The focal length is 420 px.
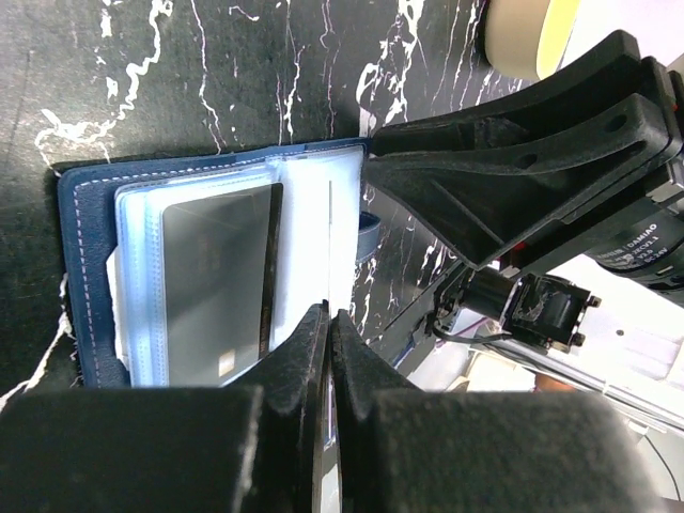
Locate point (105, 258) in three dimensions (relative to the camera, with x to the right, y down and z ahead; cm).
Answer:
(-6.8, 0.0, 12.3)

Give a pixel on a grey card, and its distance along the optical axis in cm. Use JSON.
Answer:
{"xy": [214, 289], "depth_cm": 16.2}

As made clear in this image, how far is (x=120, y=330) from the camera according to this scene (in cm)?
13.5

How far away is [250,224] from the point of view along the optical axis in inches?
6.58

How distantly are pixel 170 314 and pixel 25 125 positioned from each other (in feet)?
0.24

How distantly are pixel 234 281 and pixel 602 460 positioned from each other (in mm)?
153

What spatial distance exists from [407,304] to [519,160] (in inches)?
9.72

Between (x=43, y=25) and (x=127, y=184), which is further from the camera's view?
(x=127, y=184)

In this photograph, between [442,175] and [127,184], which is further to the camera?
[442,175]

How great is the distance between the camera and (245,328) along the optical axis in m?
0.19

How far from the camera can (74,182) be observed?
11.0 centimetres

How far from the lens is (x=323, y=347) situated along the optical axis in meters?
0.11

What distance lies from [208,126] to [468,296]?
45.5 cm

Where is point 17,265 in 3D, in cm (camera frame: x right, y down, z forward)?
(-8.2, 0.2, 10.8)

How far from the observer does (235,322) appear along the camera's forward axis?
0.18 metres

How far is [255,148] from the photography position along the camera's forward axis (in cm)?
16.3

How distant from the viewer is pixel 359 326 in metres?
0.32

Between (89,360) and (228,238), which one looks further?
(228,238)
